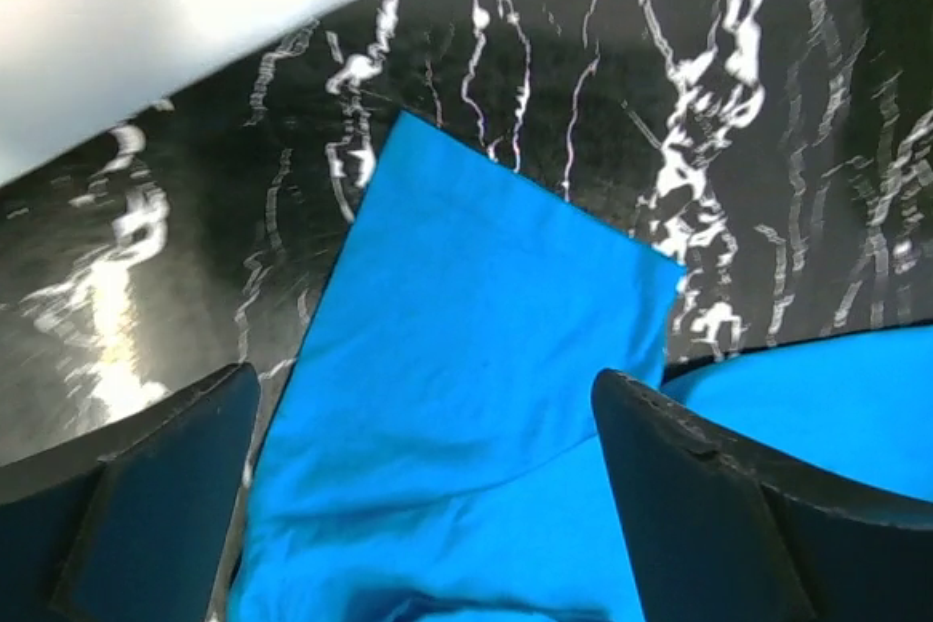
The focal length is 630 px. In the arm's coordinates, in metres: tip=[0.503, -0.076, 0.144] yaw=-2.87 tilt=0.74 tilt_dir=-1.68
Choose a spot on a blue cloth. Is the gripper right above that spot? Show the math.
Blue cloth: at (432, 531)
Where the gripper would land: (332, 294)
Error right in the image: about 0.046 m
Error up in the image: about -0.119 m
Image right, in the arm's axes = (cos(yaw), sin(yaw)) = (cos(-2.87), sin(-2.87)) = (-0.963, -0.268)
Image up, in the arm's axes = (-sin(yaw), cos(yaw)) = (0.268, -0.963)
Move = error right * image right + error up * image up = 0.046 * (-0.963, -0.268) + (-0.119) * (0.268, -0.963) = (-0.076, 0.102) m
Goal = tip + move = (0.503, -0.076) + (-0.076, 0.102) = (0.427, 0.026) m
Length of the move = sqrt((-0.076)^2 + 0.102^2) = 0.127 m
Lined up (within 0.02 m)? 0.127 >= 0.02, so no
